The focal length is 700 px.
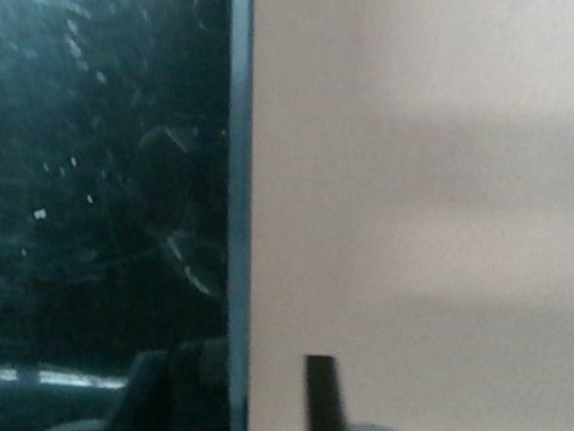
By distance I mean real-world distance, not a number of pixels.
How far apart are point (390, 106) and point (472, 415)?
0.106 metres

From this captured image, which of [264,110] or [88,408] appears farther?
[88,408]

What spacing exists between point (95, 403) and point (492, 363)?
0.131m

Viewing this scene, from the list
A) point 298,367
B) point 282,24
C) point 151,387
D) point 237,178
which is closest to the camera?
point 237,178

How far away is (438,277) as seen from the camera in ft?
0.740

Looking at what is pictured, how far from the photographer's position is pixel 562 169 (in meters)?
0.215

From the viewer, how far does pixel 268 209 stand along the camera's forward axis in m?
0.222

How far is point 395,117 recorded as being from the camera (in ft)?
0.701

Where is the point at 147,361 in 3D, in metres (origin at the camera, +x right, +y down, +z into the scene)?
(-0.031, 0.032, 0.158)

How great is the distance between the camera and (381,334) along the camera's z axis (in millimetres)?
231

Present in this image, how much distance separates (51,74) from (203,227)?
6.7 centimetres

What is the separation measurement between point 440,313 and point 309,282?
1.71 inches

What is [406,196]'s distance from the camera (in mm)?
220

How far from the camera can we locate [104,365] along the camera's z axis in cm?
23.3

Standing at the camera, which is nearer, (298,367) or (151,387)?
(151,387)

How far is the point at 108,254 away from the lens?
22.5cm

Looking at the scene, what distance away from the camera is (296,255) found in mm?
226

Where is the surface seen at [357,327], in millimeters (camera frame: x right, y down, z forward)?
(23, 36, 231)

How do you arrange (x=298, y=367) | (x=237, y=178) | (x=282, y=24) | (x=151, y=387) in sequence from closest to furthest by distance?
1. (x=237, y=178)
2. (x=151, y=387)
3. (x=282, y=24)
4. (x=298, y=367)

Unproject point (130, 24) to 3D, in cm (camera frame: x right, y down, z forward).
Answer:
(-4.8, -5.8, 20.7)

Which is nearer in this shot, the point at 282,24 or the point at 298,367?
the point at 282,24

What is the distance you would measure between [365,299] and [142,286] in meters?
0.072

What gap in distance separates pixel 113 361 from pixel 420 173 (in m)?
0.117
